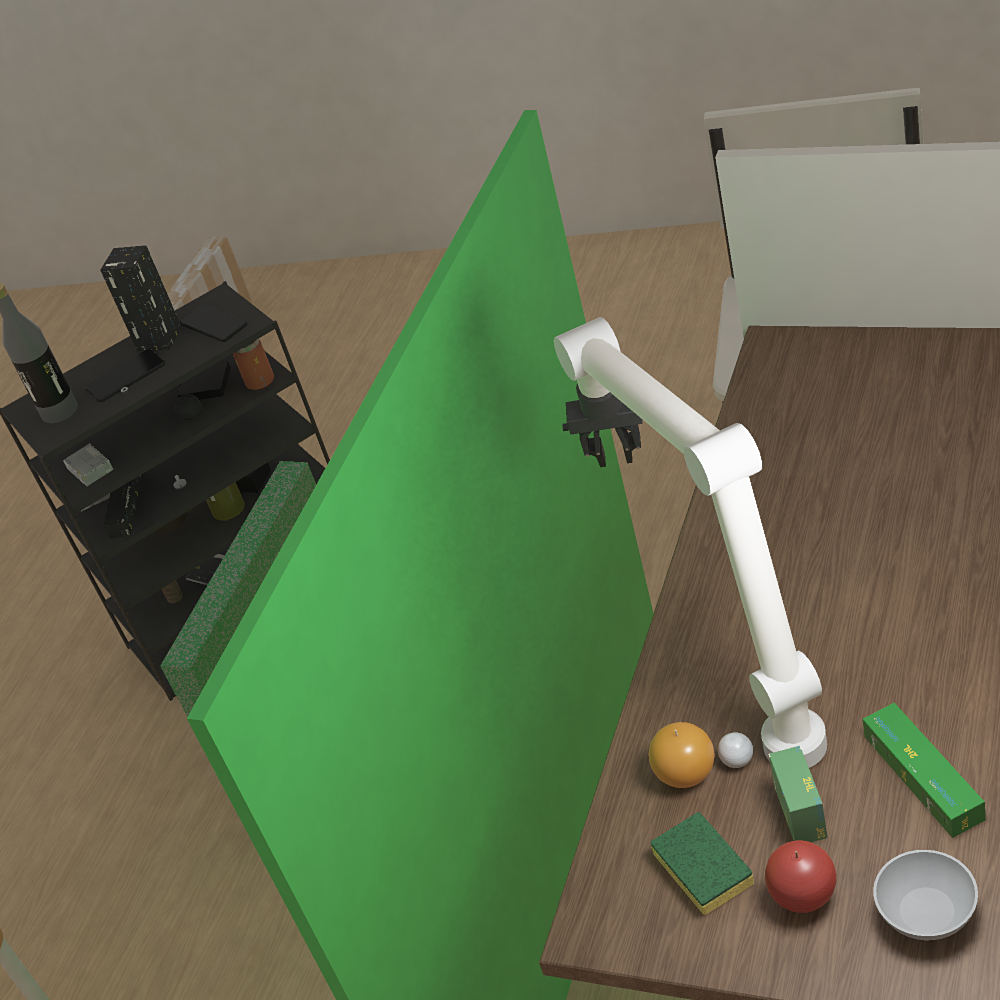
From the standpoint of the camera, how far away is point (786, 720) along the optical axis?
6.419 feet

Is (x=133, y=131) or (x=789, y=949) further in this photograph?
(x=133, y=131)

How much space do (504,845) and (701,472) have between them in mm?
984

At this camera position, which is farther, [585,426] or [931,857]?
[585,426]

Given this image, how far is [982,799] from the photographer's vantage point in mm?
1866

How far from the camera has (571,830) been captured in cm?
285.4

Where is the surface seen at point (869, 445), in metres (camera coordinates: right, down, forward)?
(0.535, -0.079, 2.394)

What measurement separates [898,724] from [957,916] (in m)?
0.254

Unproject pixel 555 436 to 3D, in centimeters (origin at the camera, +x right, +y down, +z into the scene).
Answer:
(9.0, -10.3, 268.1)

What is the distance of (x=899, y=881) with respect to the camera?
183.6cm

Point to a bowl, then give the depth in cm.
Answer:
(925, 894), 182.9 cm

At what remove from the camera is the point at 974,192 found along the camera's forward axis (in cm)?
237.6

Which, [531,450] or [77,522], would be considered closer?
[531,450]

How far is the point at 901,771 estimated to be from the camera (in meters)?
1.940

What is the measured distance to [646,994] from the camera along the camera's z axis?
2.845 m

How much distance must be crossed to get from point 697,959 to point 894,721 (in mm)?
377

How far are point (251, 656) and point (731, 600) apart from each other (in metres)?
0.720

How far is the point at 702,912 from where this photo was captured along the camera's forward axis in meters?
1.874
